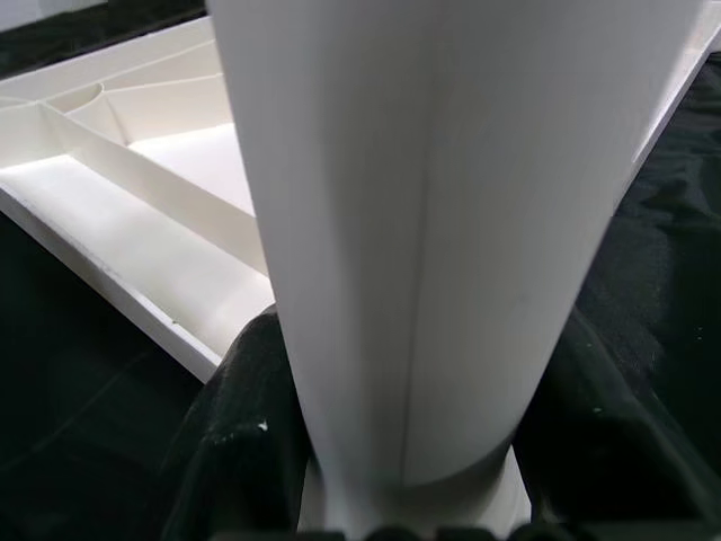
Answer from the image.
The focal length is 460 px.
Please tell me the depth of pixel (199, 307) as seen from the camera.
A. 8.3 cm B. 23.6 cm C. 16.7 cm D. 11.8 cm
C.

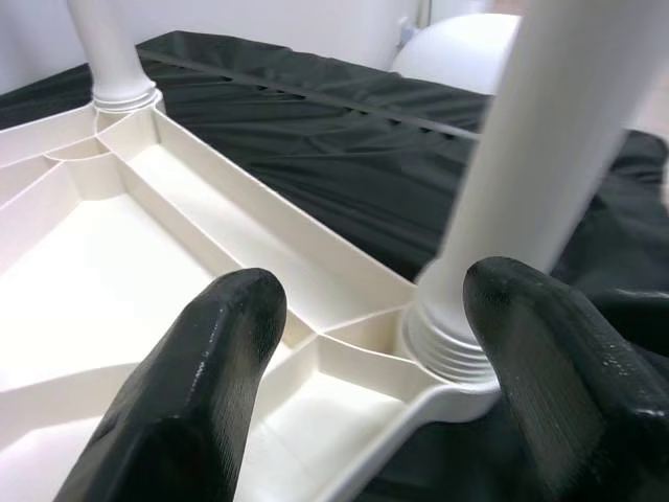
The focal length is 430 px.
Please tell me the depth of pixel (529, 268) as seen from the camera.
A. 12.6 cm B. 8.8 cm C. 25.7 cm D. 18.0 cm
B.

